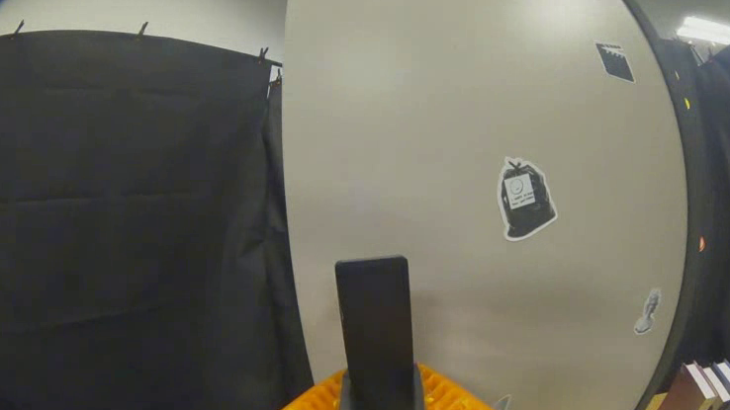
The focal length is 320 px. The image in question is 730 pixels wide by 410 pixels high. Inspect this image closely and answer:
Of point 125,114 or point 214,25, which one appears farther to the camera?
point 214,25

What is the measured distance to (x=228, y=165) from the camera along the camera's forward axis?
1.149 metres

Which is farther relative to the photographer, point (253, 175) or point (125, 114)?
point (253, 175)

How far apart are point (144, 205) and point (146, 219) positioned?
0.053m

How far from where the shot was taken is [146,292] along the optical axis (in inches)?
31.01

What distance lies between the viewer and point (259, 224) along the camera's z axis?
3.788 ft

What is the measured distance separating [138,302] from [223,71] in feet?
3.474

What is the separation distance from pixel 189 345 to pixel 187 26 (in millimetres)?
1623

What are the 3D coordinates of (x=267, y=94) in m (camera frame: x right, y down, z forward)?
(-0.458, -0.598, 1.391)

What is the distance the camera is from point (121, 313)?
69.2 cm

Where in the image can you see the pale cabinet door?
(439, 111)

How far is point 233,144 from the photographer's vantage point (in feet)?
3.872

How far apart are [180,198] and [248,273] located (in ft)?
1.264

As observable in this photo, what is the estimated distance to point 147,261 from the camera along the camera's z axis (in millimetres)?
818

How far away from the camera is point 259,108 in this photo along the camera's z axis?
1329 mm

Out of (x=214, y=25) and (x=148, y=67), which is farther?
(x=214, y=25)

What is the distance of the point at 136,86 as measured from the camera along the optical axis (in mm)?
817

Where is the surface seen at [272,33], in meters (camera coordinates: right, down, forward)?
(-0.617, -1.298, 1.775)
